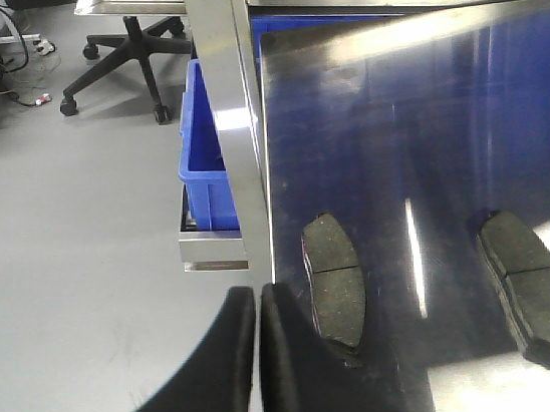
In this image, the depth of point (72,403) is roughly 112.9 centimeters.
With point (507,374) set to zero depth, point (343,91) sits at 18.2 centimeters.
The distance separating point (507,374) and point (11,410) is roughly 117.8 centimeters.
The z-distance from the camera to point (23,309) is 130.4 centimeters.
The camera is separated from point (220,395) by 7.3 centimeters.
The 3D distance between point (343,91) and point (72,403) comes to 100.8 centimeters.
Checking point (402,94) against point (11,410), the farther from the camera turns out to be point (11,410).
